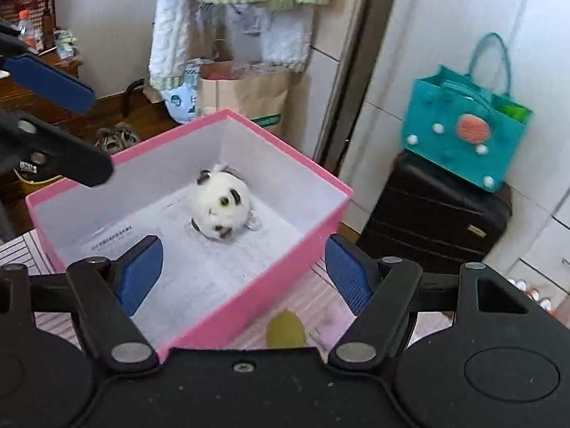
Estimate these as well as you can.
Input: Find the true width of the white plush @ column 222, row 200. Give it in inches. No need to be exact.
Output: around 3 in
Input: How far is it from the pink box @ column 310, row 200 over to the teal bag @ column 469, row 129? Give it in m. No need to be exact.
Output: around 0.54 m
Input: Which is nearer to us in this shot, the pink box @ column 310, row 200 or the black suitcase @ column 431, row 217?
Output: the pink box
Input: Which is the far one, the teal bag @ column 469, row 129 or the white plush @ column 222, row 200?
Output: the teal bag
